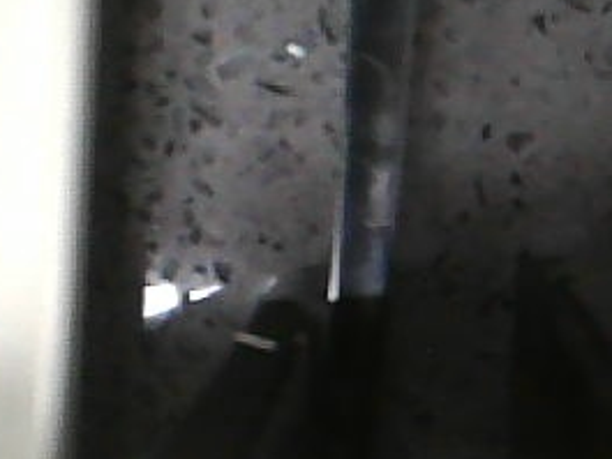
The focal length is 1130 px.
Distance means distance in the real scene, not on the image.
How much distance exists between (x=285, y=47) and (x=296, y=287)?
0.03 meters

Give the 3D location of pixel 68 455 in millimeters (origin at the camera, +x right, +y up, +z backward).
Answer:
(-26, -25, -134)

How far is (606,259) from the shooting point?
4.97 inches

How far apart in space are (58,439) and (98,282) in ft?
0.06

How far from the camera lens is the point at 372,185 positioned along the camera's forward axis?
0.417 feet

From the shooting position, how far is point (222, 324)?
0.430 ft

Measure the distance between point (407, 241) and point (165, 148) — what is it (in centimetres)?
2.9

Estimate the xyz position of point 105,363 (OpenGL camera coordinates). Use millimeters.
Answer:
(-22, -15, -133)

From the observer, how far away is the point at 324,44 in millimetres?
126

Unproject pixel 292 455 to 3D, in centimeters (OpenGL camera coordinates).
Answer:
(-0.1, -2.0, -10.8)

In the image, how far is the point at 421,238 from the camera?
0.13m

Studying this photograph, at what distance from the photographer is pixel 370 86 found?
12.5cm

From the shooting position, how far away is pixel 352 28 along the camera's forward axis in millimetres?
125

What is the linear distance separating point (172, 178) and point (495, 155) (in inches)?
1.43

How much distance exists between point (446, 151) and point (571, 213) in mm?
16

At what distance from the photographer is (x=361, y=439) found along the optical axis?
130 millimetres

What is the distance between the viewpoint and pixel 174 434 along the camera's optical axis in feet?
0.30
